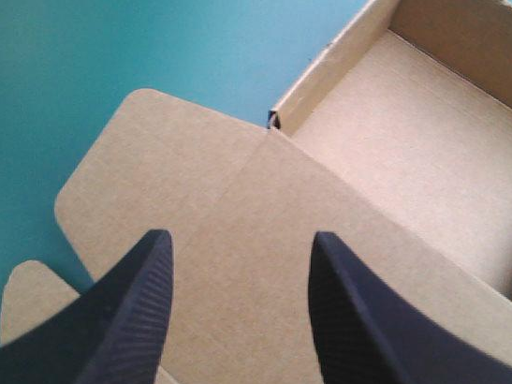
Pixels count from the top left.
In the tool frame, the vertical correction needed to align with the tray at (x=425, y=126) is 6.4 cm down.
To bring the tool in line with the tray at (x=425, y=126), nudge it right.
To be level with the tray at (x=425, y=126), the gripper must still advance 30.1 cm.
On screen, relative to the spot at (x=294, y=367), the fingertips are higher.
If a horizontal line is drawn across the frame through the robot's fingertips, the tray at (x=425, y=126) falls above it.
